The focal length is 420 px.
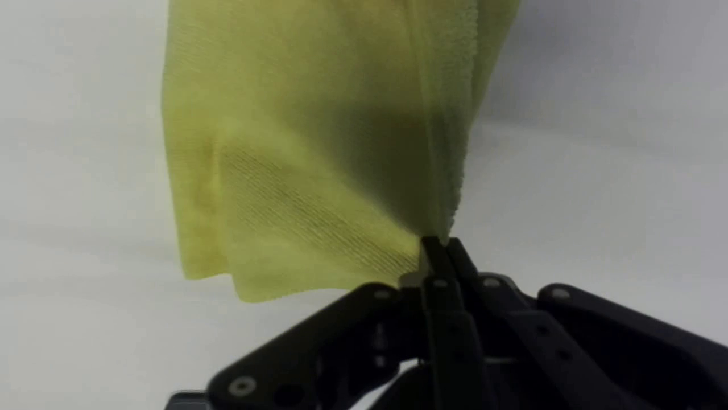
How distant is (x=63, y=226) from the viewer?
24.0cm

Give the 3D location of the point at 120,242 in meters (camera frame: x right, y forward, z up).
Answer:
(-0.144, 0.245, -0.021)

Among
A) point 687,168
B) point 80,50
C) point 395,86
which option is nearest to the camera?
point 395,86

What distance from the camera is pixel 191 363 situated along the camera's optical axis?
0.290m

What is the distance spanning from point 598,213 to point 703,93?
8.0cm

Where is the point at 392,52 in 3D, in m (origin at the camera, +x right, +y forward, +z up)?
(0.011, 0.170, 0.063)

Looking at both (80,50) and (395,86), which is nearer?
(395,86)

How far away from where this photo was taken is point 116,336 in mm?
276

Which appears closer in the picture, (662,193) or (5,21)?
(5,21)

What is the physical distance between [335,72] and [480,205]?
0.390ft

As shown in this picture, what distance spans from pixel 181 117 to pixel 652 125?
0.245 m

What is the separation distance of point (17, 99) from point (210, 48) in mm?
109

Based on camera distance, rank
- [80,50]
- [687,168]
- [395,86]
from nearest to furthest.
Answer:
[395,86] < [80,50] < [687,168]

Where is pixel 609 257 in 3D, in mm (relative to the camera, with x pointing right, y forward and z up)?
(155, 266, -32)

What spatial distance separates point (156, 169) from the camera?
0.742 feet

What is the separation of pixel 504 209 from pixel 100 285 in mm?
250

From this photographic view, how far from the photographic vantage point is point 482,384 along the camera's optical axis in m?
0.077

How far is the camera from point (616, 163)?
237mm

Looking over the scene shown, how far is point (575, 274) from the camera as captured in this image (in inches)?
10.64

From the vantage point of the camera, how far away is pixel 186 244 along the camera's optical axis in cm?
22.2

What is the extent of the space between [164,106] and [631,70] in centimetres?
23.1

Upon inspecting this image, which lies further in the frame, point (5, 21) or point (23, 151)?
point (23, 151)

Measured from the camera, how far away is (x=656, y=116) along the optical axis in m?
0.225
